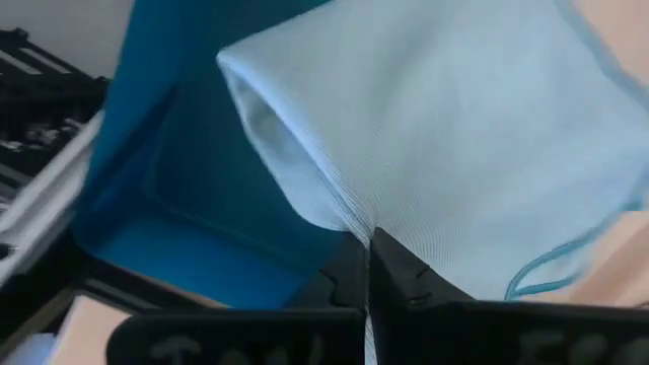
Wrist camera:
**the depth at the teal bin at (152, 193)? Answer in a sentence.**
The camera is 23.8 cm from the teal bin at (152, 193).

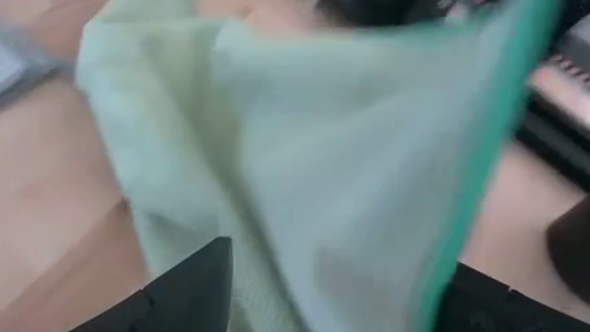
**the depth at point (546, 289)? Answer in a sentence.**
The camera is 33.4 cm from point (546, 289).

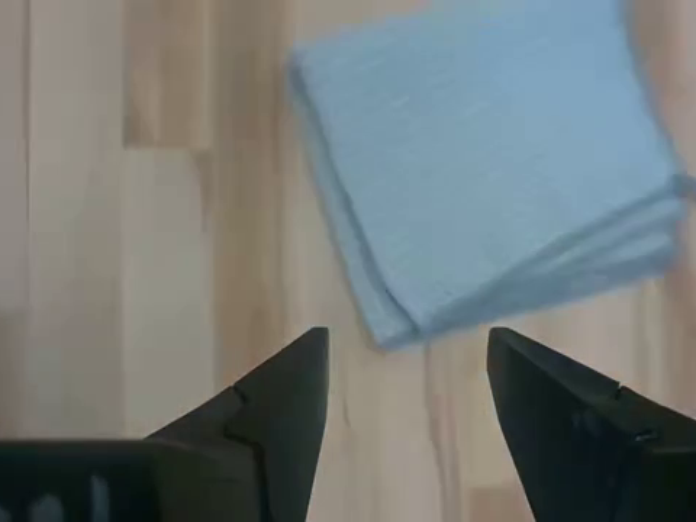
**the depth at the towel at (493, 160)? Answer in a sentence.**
The camera is 27.0 cm from the towel at (493, 160).

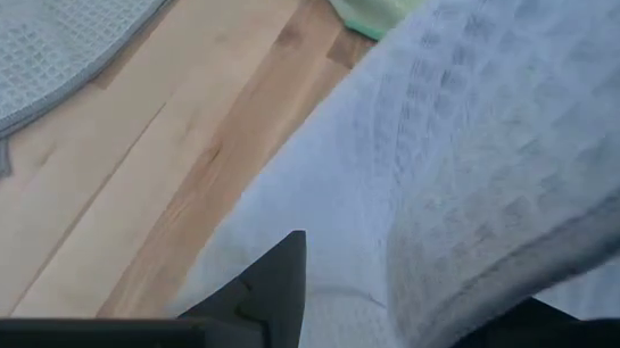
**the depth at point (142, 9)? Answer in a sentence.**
The camera is 29.8 cm from point (142, 9).

